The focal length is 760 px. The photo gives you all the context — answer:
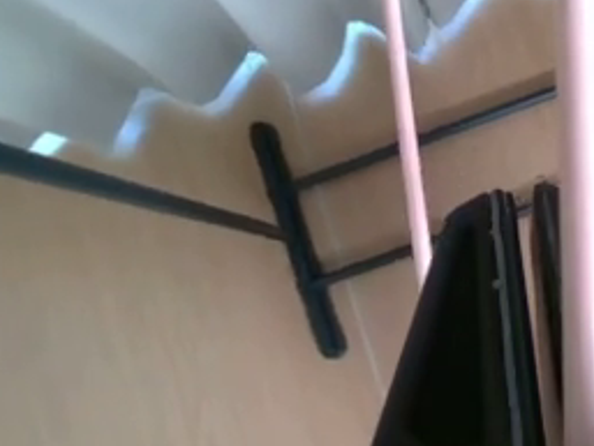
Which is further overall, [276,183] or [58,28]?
[276,183]

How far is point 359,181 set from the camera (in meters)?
1.29

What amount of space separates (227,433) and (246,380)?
0.09 m

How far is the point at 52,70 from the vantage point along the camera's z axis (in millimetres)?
1204

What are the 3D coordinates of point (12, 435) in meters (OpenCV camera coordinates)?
(-0.480, 0.371, 1.428)

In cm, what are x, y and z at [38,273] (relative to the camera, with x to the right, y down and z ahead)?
(-44.4, 9.2, 146.1)

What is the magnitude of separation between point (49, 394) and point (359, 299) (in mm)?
571

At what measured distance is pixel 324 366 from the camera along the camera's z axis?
4.153 feet

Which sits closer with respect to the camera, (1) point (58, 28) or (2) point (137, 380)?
(1) point (58, 28)

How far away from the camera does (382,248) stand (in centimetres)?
126.1

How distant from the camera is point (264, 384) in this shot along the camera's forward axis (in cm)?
129.4

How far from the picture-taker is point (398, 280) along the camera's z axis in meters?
1.25

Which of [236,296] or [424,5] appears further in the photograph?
[236,296]

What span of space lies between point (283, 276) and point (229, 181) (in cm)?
19.2

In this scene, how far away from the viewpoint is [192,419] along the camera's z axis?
4.349ft

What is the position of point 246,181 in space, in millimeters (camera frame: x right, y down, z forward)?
(-80, -71, 1355)

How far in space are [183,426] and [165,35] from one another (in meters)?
0.63

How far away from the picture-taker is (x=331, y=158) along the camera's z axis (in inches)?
51.65

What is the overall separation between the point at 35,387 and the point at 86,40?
63.8 centimetres

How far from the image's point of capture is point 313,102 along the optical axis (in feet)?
4.38

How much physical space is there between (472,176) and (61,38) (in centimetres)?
62.9
